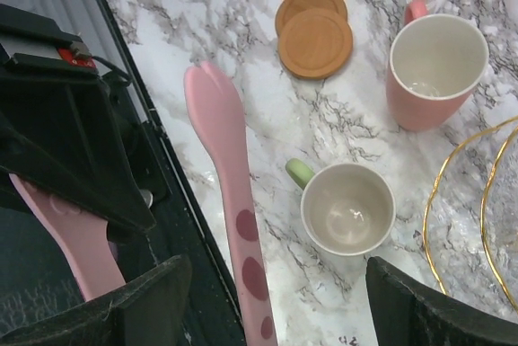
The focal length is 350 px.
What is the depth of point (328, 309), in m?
0.391
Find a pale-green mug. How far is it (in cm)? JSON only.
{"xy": [347, 201], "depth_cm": 39.4}
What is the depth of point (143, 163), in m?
0.448
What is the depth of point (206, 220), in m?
0.429
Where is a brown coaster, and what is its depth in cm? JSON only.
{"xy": [316, 39], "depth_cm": 42.1}
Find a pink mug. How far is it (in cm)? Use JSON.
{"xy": [440, 51], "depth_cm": 34.3}
